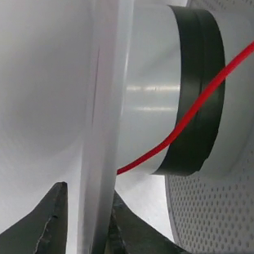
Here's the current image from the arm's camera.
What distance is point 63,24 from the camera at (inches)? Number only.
10.6
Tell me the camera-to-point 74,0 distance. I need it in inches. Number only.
10.5
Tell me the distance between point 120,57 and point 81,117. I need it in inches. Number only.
7.7
